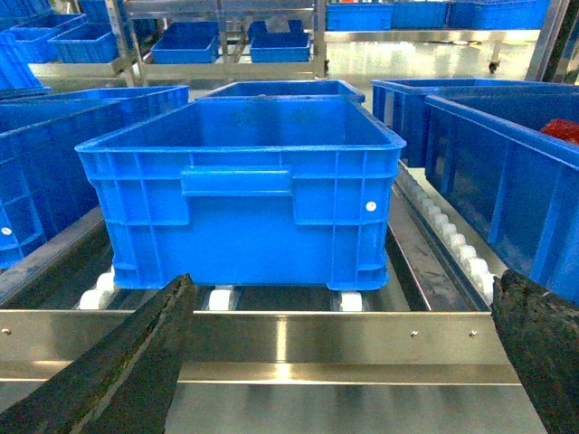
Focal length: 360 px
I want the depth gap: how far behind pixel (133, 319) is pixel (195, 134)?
61.2 cm behind.
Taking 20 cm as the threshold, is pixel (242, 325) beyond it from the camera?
Yes
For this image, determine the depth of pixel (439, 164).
Pixel (439, 164) sits about 68.0 cm away.
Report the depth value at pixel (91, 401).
Roughly 6.1 cm from the viewpoint.
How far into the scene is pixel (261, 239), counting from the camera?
It's roughly 36.6 cm from the lens.
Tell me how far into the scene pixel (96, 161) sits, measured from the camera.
Pixel (96, 161) sits about 34.3 cm away.
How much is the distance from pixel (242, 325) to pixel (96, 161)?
roughly 21.0 cm
